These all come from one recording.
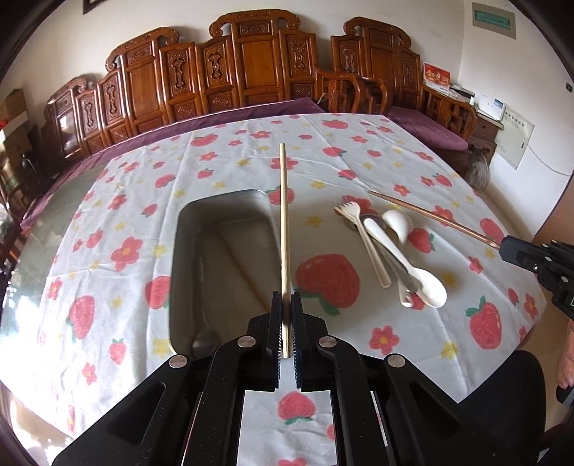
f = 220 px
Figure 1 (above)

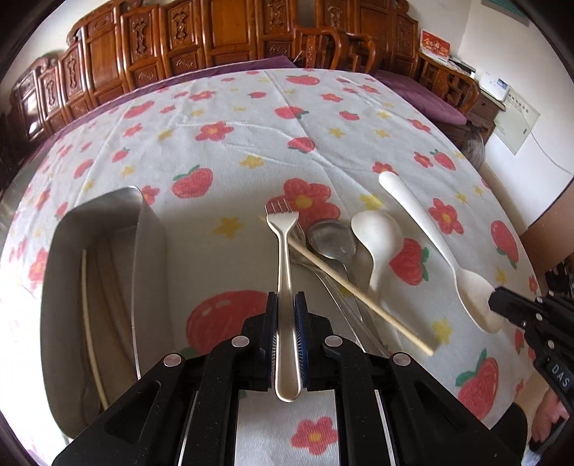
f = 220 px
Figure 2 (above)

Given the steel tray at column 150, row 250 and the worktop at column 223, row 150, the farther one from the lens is the worktop.
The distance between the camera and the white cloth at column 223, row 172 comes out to 233 mm.
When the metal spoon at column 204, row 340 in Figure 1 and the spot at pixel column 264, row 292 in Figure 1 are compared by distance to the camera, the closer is the metal spoon at column 204, row 340 in Figure 1.
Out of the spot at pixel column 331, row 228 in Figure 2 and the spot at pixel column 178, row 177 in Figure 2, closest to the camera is the spot at pixel column 331, row 228 in Figure 2.
